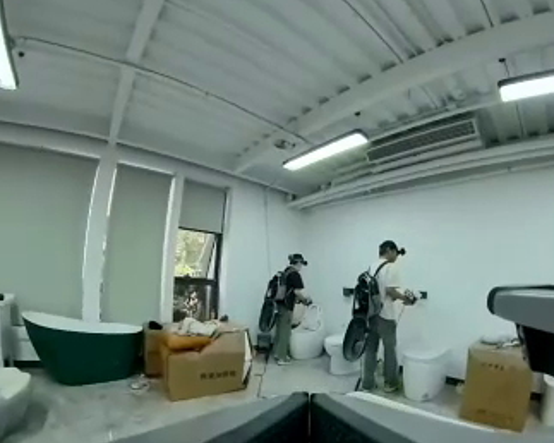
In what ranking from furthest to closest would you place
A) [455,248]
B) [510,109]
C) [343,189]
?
[343,189]
[455,248]
[510,109]

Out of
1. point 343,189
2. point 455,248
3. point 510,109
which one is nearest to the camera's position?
point 510,109

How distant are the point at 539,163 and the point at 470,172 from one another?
2.591 feet

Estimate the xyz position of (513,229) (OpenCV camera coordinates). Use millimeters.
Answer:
(2554, -35, 2186)

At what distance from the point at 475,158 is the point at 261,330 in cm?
327.0

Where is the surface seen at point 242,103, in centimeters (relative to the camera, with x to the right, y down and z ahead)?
(-35.7, -119.9, 263.0)

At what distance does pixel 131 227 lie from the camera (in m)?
3.203

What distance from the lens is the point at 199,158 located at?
11.646ft

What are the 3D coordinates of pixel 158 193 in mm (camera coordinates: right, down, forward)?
(-1609, -419, 3493)

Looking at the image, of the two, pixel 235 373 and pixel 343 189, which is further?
pixel 343 189

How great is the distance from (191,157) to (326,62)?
7.059 ft

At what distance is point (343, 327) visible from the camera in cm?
344.2

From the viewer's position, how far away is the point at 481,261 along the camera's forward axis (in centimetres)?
239.3

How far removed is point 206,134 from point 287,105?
1.143 meters

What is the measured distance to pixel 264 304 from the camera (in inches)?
131.06

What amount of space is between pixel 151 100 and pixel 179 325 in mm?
2299

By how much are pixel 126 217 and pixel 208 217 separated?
1.176 m

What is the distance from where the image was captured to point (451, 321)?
8.052 feet

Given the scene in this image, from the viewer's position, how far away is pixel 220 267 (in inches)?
150.52

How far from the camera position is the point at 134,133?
10.034 ft

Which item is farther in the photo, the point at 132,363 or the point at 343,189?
the point at 343,189

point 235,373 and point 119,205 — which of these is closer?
point 235,373

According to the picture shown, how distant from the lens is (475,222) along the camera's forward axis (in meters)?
2.540
